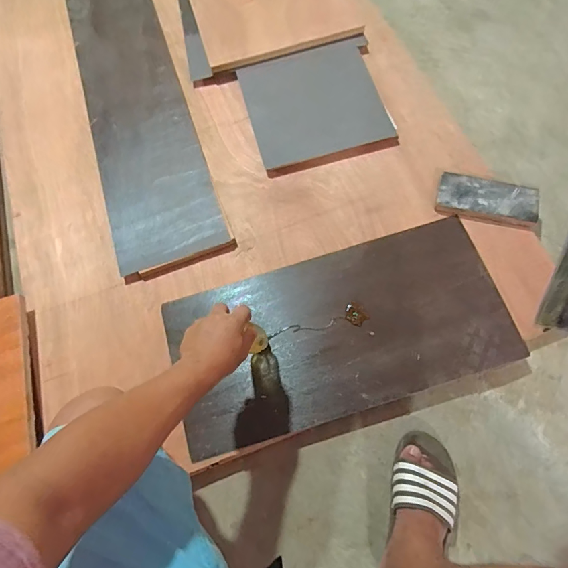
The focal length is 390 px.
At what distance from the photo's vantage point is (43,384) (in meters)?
0.758

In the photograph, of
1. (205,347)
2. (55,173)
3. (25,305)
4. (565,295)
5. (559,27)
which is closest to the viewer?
(565,295)

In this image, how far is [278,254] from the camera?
0.825 metres

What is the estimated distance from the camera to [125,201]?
0.872 metres

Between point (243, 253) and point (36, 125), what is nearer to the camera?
point (243, 253)

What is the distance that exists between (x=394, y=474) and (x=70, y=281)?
2.428ft

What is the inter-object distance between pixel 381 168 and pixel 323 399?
1.711 feet

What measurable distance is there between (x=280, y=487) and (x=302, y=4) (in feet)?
3.841

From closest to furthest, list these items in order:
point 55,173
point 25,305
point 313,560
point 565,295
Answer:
point 565,295, point 313,560, point 25,305, point 55,173

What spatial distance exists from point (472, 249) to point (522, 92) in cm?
51.7

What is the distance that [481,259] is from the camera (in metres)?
0.804

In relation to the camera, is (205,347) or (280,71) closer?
(205,347)

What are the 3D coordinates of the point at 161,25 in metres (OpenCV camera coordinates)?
(-0.339, -0.716, 1.091)

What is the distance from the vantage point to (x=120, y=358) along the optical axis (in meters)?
0.778

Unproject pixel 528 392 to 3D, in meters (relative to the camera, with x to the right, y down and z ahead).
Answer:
(0.464, 0.205, 0.745)

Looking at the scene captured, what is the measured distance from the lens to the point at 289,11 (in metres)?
1.041

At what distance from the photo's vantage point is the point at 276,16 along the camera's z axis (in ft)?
3.397

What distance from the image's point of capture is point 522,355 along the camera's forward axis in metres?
0.727

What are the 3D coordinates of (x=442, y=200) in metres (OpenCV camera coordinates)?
(0.333, -0.176, 0.828)

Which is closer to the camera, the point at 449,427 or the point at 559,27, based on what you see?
the point at 449,427

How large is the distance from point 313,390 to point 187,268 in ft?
1.172

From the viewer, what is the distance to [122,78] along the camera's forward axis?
1003 mm

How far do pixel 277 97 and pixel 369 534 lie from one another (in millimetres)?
940
